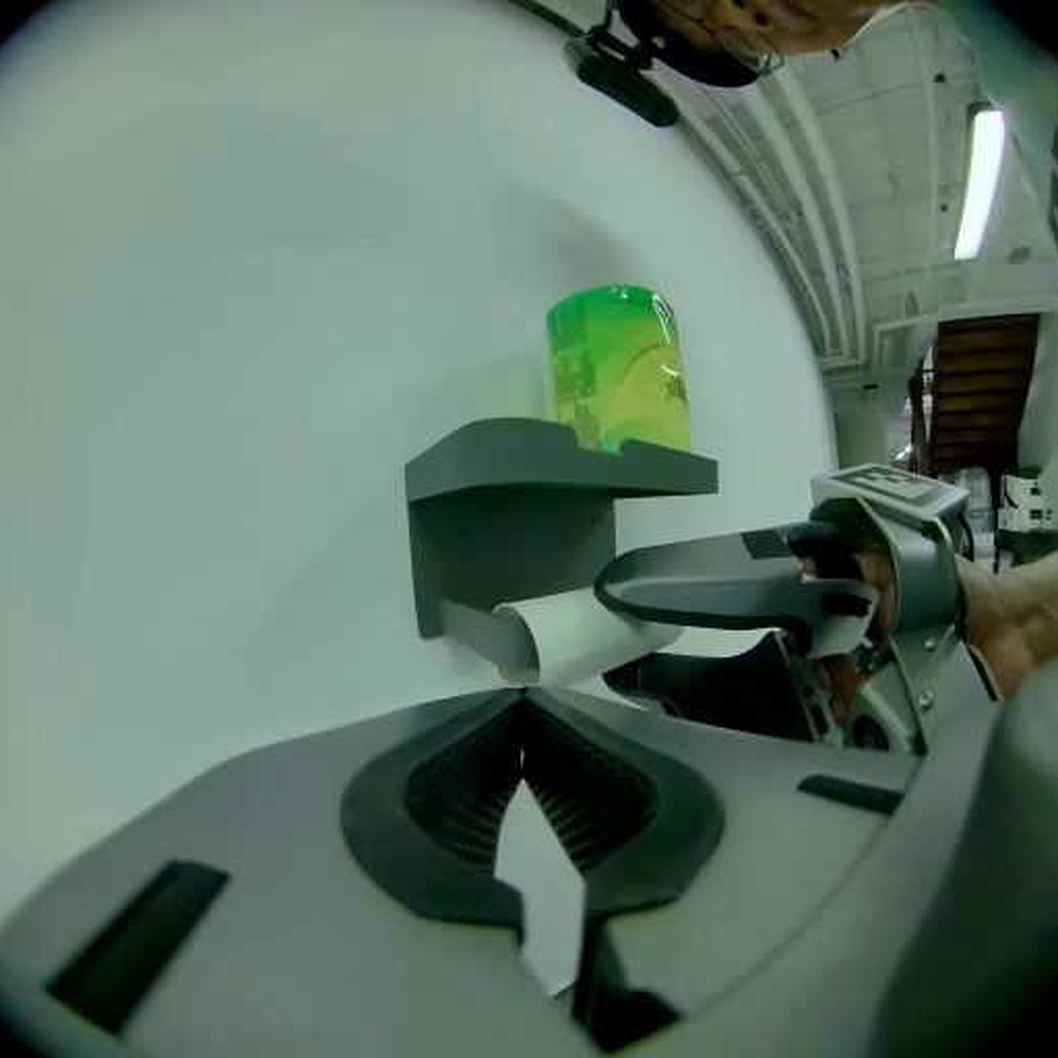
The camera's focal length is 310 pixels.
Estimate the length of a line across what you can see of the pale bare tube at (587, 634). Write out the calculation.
True size ≈ 3.5 cm
Edges: (580, 592), (595, 675)
Apparent size = √((595 − 580)² + (675 − 592)²) = 84 px
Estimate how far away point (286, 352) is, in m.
0.12
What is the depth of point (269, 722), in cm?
11.7
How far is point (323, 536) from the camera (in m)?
0.14
